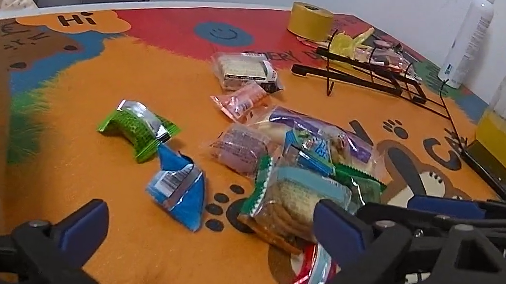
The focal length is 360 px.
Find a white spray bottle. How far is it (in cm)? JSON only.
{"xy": [469, 36], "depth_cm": 60.6}
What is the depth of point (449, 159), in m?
0.41
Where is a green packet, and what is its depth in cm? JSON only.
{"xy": [137, 128], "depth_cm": 28.6}
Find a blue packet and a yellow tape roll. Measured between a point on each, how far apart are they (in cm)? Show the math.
Blue packet: at (176, 187), depth ~ 24.2 cm
Yellow tape roll: at (310, 19), depth ~ 60.8 cm
Difference in the image plane ~ 29.6 cm
Depth difference = 60.8 - 24.2 = 36.6 cm
Distance = sqrt(difference in the image plane**2 + depth difference**2) = sqrt(29.6**2 + 36.6**2) = 47.1 cm
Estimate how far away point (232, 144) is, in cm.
29.8
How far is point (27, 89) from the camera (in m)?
0.33
